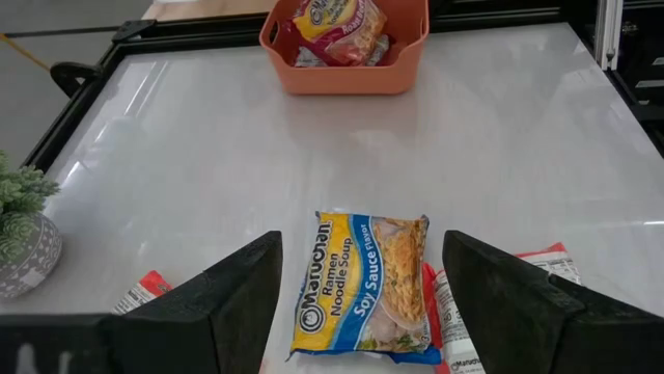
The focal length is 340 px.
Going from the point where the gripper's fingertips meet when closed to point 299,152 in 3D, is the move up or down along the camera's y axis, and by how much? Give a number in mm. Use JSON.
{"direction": "up", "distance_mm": 64}

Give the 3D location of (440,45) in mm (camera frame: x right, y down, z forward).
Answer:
(157, -215, 498)

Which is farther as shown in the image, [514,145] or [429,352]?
[514,145]

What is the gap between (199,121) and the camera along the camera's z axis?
1.489 feet

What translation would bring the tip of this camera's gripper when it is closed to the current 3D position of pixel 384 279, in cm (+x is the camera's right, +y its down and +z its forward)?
(2.9, 5.3, 16.1)

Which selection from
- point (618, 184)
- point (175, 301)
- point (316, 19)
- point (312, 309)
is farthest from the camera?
point (316, 19)

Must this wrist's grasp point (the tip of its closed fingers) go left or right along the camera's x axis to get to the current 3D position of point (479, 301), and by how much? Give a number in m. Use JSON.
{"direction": "right", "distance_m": 0.027}

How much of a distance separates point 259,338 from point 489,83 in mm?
453

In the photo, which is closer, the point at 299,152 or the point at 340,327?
the point at 340,327

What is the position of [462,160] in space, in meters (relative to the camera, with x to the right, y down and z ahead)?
(0.140, -0.032, 0.370)

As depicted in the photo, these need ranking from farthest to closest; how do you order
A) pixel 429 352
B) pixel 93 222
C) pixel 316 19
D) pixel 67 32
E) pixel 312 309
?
pixel 67 32
pixel 316 19
pixel 93 222
pixel 312 309
pixel 429 352

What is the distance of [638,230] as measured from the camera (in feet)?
0.990

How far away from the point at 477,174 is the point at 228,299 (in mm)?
342

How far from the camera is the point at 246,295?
73 mm

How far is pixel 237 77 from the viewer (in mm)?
502

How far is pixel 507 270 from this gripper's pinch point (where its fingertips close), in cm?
4.5

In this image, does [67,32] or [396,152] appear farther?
[67,32]

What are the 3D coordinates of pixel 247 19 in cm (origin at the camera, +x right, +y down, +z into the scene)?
(-15.0, -29.2, 57.3)

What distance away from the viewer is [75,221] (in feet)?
1.234

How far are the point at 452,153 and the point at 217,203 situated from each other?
10.56 inches

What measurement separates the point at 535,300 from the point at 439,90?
416 mm

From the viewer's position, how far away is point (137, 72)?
1.767 feet

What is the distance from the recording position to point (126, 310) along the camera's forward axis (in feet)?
0.923

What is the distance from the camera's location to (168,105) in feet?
1.575

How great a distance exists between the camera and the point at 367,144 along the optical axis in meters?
0.398

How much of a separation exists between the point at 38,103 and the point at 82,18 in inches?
42.99

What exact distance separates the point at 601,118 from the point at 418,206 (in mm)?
246
